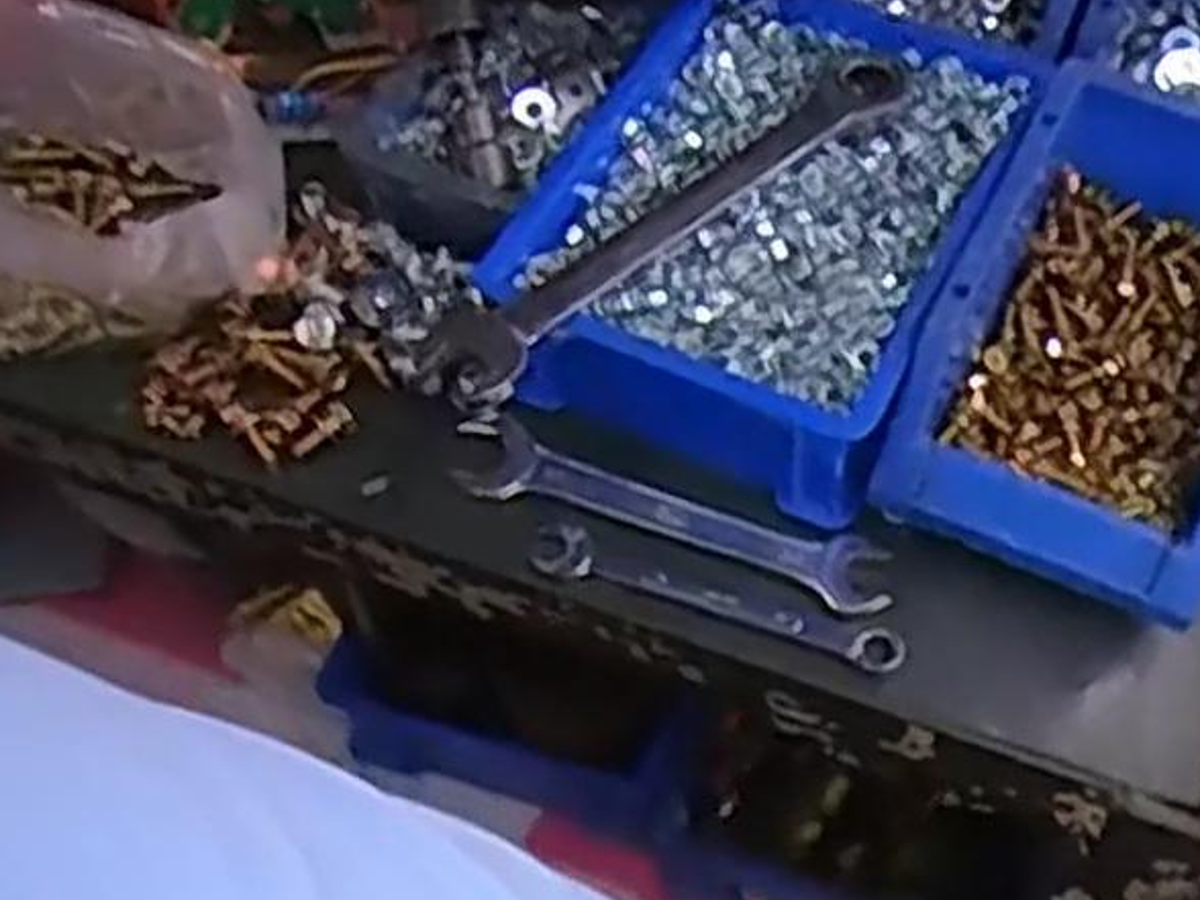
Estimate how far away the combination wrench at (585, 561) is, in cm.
53.2
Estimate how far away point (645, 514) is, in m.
0.544
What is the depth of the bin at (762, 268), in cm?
58.5
